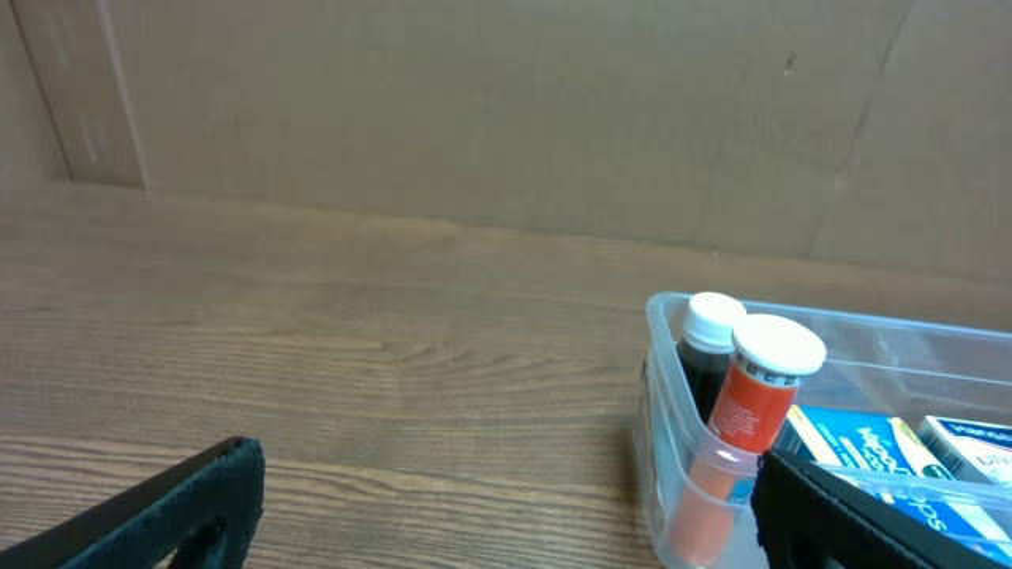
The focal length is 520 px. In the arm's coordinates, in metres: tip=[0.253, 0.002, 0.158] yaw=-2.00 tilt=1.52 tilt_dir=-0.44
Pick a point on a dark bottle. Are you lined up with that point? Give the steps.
Dark bottle: pixel (715, 313)
Going straight down, the gripper lands: below the picture
Gap right in the picture ~ 0.114 m
Gap up in the picture ~ 0.155 m
Picture right, in the arm's axes = (cos(yaw), sin(yaw)) = (cos(-2.00), sin(-2.00)) = (-0.416, -0.909)
Picture up, in the arm's axes = (-sin(yaw), cos(yaw)) = (0.909, -0.416)
Move = gap right * picture right + gap up * picture up = 0.114 * (-0.416, -0.909) + 0.155 * (0.909, -0.416) = (0.093, -0.168) m
Target = tip + move = (0.253, 0.002) + (0.093, -0.168) = (0.346, -0.166) m
Distance to move = sqrt(0.093**2 + (-0.168)**2) = 0.192 m
Lined up (within 0.02 m)? 0.192 >= 0.02, so no
